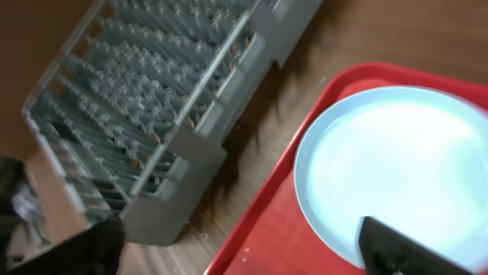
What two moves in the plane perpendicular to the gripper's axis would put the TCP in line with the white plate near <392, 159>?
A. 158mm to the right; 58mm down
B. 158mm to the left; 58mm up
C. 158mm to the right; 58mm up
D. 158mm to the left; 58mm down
A
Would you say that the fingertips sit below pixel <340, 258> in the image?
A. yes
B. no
B
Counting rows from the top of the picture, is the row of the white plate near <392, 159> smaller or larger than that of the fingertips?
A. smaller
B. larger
A
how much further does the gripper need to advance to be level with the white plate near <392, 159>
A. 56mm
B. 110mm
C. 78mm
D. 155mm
D
